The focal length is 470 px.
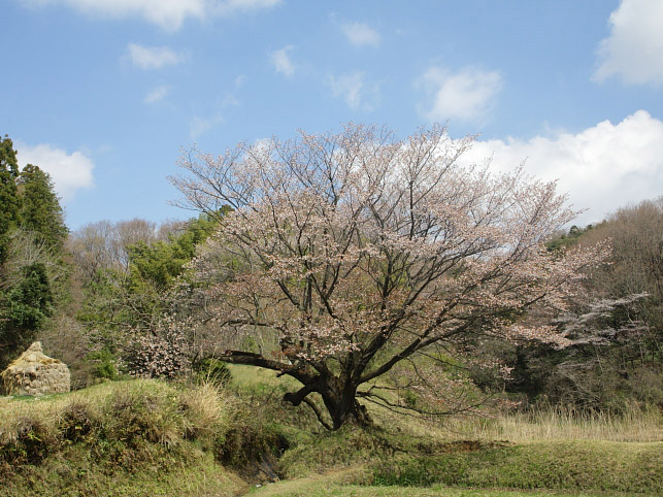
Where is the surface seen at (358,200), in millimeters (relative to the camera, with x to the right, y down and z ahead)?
(564, -1014, 9909)

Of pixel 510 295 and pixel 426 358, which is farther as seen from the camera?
pixel 426 358

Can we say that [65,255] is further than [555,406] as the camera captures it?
Yes

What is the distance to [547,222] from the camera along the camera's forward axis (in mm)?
9629

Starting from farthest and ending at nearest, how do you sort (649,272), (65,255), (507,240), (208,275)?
(65,255) → (649,272) → (208,275) → (507,240)

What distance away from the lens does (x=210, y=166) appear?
1033 cm

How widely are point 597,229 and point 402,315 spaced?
67.0 feet

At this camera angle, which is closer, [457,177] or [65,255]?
[457,177]

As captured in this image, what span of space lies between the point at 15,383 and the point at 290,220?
268 inches

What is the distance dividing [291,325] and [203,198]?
3.66m

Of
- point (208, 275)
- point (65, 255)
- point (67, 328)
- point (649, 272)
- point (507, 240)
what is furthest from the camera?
point (65, 255)

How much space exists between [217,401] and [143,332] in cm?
614

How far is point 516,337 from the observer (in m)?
9.86

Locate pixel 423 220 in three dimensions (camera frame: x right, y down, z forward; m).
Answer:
(1.90, -0.59, 9.76)

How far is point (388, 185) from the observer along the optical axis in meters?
10.1

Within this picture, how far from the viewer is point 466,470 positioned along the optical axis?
322 inches

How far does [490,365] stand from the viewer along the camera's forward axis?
10.2 meters

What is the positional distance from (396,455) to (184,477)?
4062 millimetres

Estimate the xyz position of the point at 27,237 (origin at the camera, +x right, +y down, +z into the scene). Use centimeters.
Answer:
(-1323, -47, 1992)

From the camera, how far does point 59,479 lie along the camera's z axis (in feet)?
18.8

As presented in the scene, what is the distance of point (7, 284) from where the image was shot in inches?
534

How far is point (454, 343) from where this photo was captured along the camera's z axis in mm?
9989

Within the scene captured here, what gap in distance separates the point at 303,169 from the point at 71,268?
67.0 ft
